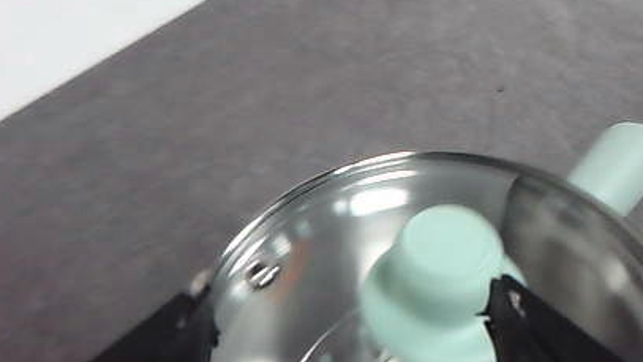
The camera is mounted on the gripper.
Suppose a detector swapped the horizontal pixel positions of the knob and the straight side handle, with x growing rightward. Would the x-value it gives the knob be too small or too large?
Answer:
Too large.
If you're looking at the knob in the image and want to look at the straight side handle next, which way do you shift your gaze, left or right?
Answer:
Right.
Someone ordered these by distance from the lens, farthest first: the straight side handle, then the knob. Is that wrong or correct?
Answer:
Correct.
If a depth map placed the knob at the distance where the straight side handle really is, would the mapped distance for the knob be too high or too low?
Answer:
Too high.
